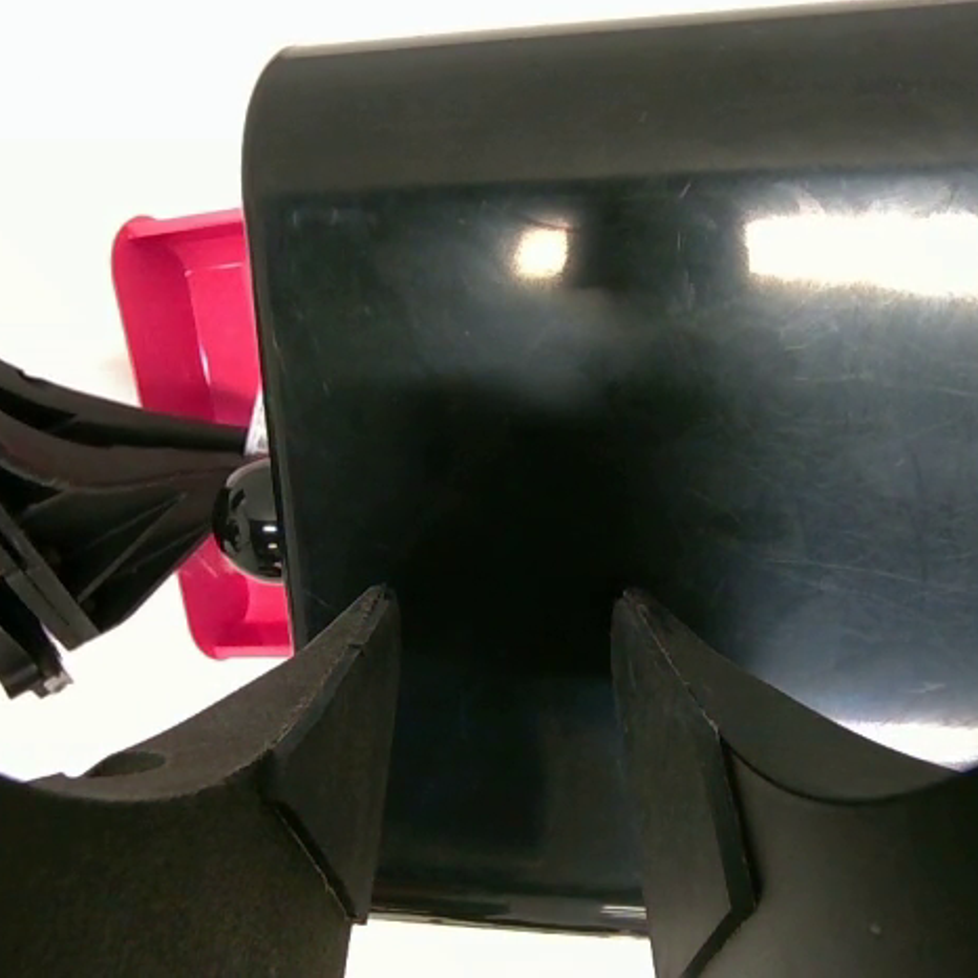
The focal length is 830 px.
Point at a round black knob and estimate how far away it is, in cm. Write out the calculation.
Position in the image: (246, 527)
Opposite edges: (236, 470), (257, 577)
Size in the image = sqrt((257 - 236)^2 + (577 - 470)^2) = 109 px
Actual size: about 2.5 cm
Distance from the camera = focal length * actual size / size in the image = 830 * 2.5 / 109 = 19.0 cm
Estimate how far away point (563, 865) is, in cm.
16.5
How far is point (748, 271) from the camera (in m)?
0.132
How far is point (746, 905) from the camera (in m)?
0.067
